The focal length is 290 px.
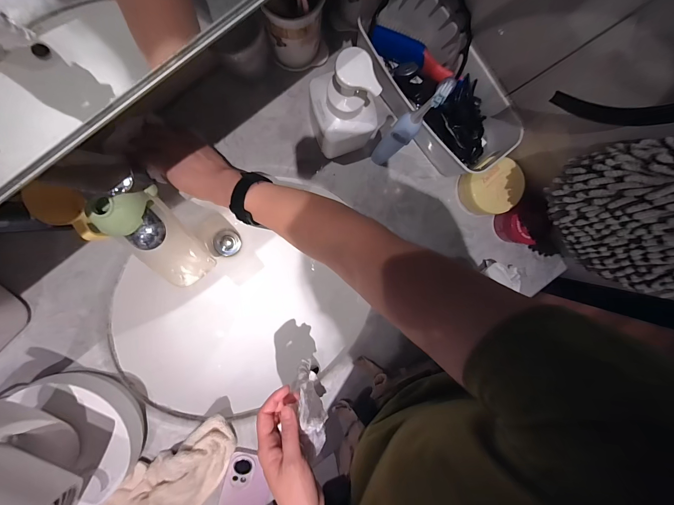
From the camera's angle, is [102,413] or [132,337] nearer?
[102,413]

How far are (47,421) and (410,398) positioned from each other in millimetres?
460

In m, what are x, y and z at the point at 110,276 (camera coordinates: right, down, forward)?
(-0.356, 0.037, 0.459)

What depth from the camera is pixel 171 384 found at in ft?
1.82

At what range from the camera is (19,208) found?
35.2cm

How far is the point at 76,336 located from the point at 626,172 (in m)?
0.72

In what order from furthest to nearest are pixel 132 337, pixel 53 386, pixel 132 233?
1. pixel 132 337
2. pixel 53 386
3. pixel 132 233

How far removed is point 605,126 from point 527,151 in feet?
0.39

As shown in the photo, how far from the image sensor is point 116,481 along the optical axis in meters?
0.43

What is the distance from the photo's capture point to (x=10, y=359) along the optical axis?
1.466 ft

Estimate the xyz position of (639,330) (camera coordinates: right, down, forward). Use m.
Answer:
(0.464, 0.119, 0.452)

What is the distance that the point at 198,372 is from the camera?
57.8 centimetres

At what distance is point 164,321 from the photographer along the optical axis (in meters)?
0.57

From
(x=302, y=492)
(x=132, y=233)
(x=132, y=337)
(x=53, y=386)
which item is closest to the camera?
(x=302, y=492)

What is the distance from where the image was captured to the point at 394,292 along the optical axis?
0.24m

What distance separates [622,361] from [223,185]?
398 millimetres

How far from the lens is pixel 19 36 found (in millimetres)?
363

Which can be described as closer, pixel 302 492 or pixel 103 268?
pixel 302 492

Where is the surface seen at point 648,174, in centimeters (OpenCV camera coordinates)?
(26.6, -6.6, 25.1)

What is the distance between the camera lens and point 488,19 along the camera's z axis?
0.34 meters

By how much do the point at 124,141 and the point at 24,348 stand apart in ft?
1.16

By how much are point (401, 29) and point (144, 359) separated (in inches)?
27.74

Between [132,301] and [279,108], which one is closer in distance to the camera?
[279,108]
